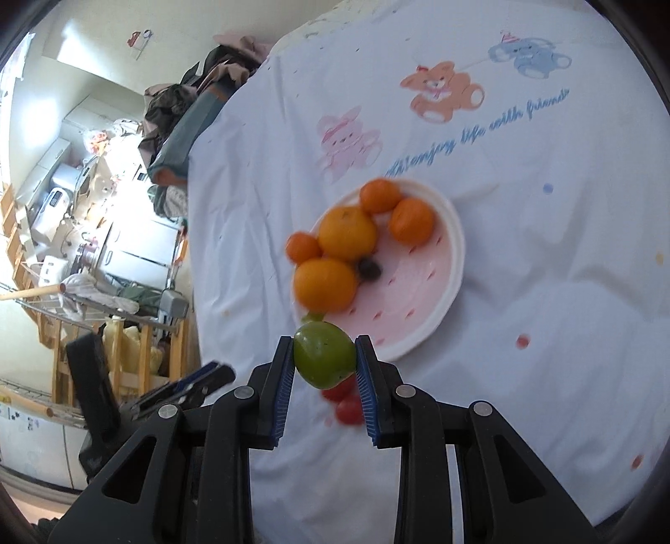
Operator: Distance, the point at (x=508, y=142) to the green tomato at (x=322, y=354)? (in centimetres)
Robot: 26.3
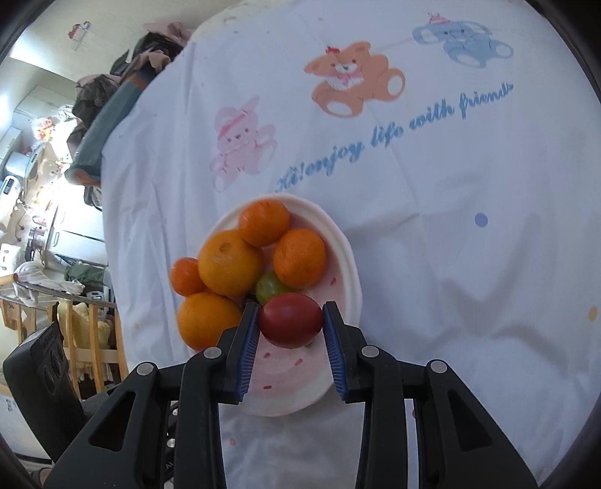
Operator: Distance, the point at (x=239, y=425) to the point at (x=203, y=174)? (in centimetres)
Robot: 32.0
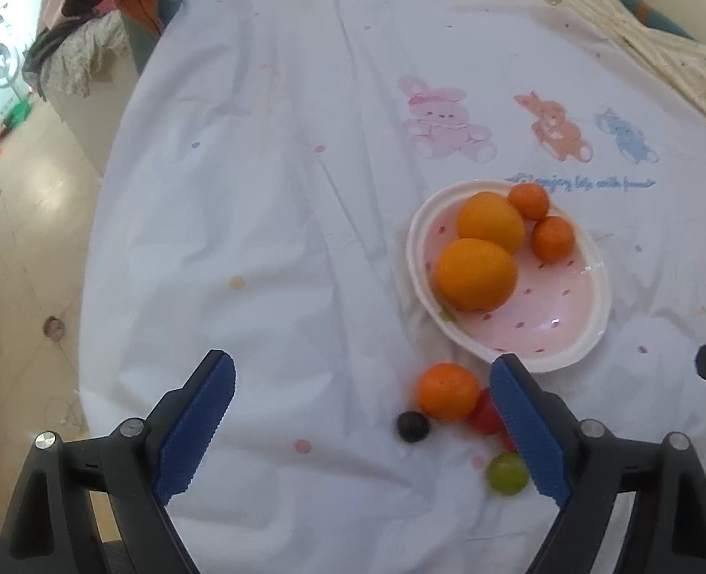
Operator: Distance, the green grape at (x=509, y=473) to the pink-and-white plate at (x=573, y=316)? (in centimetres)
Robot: 15.4
